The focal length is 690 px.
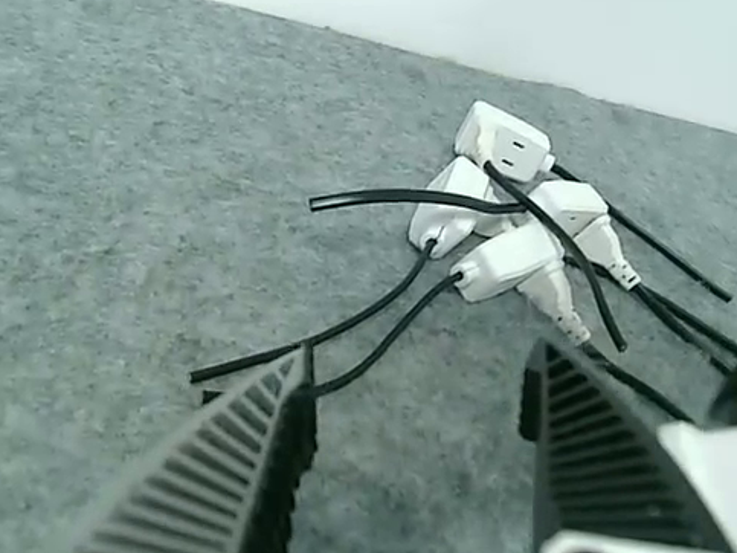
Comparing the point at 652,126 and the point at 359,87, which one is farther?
the point at 652,126

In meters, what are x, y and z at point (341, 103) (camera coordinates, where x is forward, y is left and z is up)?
(0.393, 0.016, 0.100)

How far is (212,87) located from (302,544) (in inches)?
9.44

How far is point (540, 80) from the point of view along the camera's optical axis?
1.691 ft

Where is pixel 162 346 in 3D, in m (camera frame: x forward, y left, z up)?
(0.243, 0.072, -0.024)

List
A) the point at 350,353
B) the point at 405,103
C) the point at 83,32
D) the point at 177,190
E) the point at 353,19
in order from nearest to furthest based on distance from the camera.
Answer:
the point at 350,353
the point at 177,190
the point at 83,32
the point at 405,103
the point at 353,19

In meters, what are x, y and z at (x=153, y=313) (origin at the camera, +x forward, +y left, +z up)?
(0.251, 0.077, -0.013)

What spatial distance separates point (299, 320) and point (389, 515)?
82 millimetres

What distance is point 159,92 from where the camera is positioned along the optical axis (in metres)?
0.34

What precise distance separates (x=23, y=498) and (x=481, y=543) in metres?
0.14

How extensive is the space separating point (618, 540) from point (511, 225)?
27.5 cm

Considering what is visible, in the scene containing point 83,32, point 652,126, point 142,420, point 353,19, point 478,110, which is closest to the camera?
point 142,420

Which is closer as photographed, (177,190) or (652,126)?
(177,190)

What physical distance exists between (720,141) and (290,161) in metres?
0.40

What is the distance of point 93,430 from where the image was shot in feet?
0.70

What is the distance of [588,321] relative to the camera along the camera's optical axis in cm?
33.6

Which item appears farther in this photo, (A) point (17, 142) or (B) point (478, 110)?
(B) point (478, 110)

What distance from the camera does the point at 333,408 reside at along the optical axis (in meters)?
0.25

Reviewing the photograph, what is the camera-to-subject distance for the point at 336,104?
391mm

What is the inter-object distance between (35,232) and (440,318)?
0.538ft

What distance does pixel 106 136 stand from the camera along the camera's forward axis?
12.01 inches

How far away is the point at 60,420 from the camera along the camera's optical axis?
213 millimetres

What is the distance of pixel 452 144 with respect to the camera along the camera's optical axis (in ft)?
1.33
